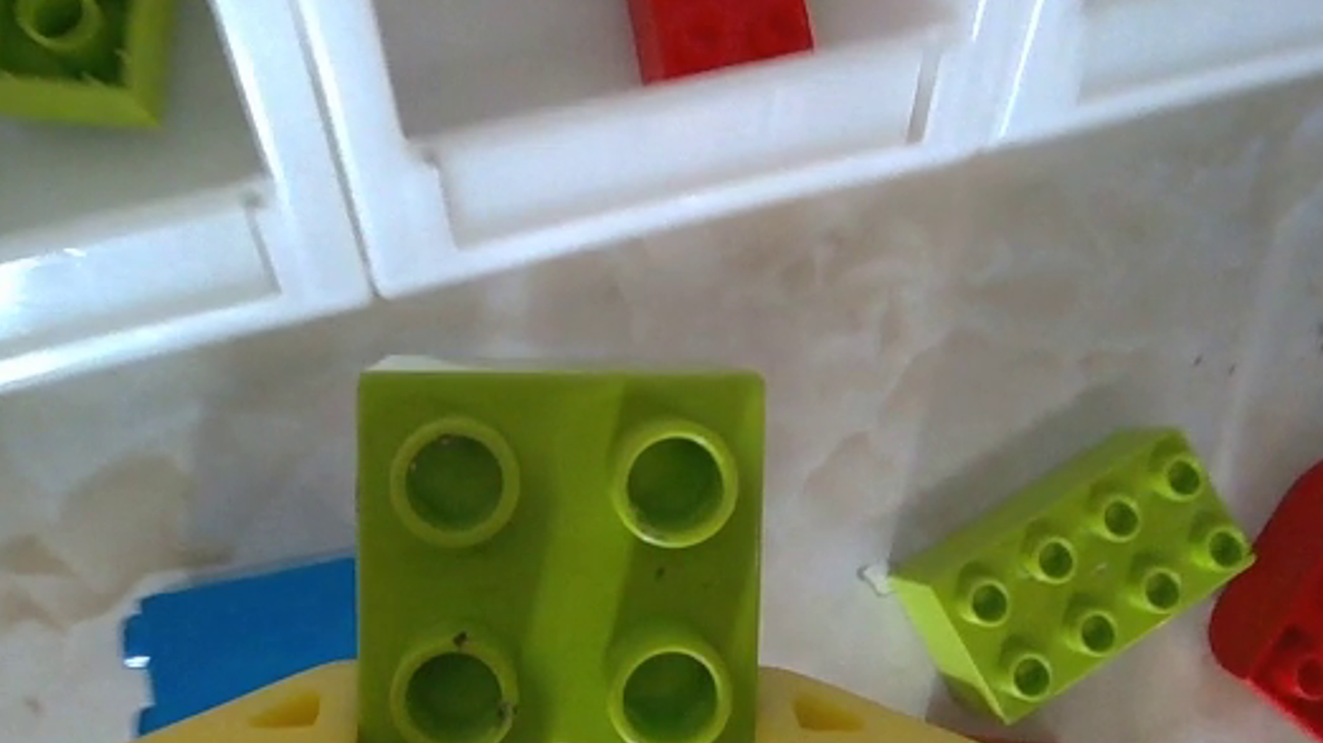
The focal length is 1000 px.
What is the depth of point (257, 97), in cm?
14.7
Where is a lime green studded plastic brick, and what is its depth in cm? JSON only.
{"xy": [558, 521], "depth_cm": 7.3}
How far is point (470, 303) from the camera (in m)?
0.210
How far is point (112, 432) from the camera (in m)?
0.201
